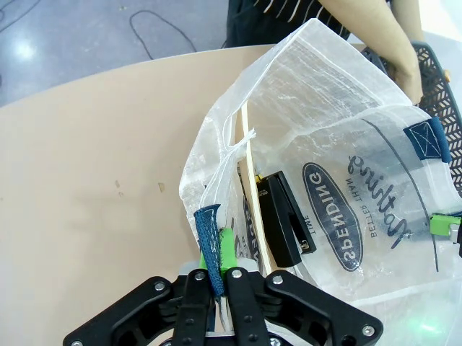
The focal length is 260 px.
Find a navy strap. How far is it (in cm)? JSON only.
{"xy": [206, 215], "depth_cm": 12.4}
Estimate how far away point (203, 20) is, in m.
1.369
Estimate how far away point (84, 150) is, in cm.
31.4
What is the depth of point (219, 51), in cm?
38.0
